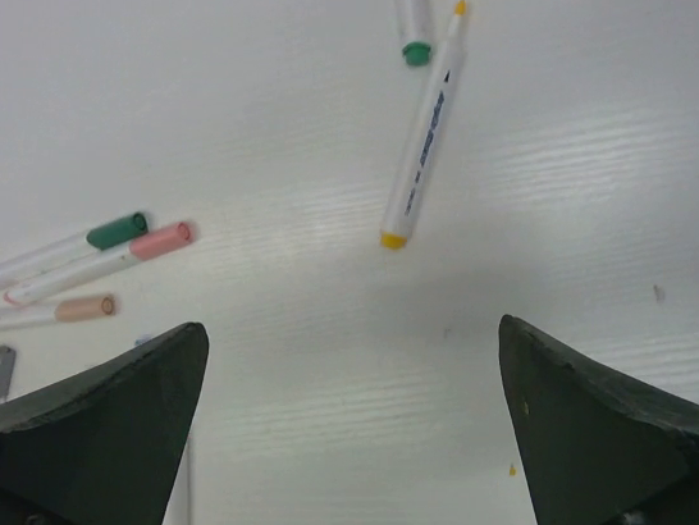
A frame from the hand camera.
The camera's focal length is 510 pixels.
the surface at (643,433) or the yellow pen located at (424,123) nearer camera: The surface at (643,433).
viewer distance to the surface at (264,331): 260mm.
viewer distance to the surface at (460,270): 228mm.
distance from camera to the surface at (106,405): 94mm.
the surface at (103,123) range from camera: 277mm.
